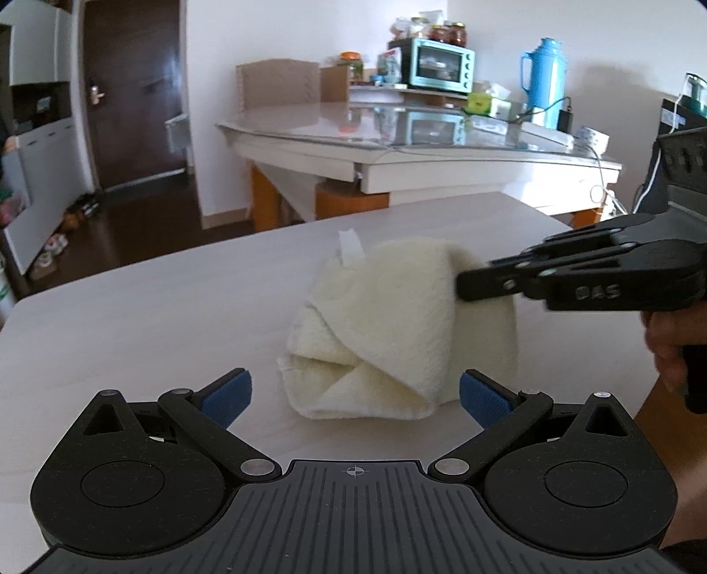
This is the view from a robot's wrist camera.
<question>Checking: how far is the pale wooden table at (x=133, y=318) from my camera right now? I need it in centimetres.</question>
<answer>I'd say 25.2 cm.</answer>
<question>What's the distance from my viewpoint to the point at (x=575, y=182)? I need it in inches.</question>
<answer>That's 25.5 in.</answer>
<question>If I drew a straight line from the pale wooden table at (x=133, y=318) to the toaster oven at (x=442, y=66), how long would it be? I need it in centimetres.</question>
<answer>About 201.4 cm, straight-line.</answer>
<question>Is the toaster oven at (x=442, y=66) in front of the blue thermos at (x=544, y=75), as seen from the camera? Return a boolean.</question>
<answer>False</answer>
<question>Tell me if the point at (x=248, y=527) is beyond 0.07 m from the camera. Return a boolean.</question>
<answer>False</answer>
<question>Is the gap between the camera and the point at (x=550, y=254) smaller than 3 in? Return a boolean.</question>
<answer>False</answer>
